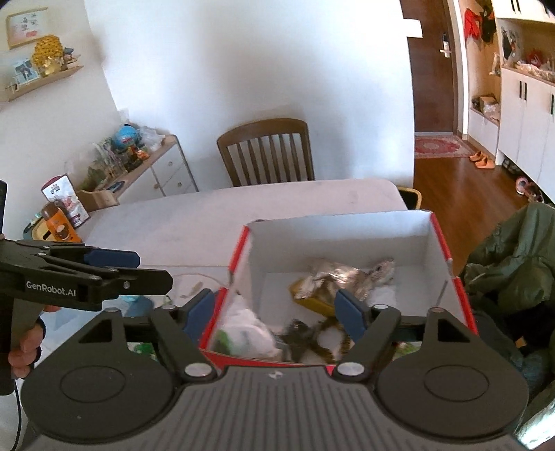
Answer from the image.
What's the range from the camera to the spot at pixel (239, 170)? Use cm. 132.6 centimeters
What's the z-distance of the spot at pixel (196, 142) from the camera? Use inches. 53.8 inches
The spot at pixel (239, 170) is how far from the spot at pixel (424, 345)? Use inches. 52.5 inches
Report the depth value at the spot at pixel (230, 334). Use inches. 9.4 inches
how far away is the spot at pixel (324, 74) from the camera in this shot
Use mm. 1037 millimeters
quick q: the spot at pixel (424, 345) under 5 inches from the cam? Yes
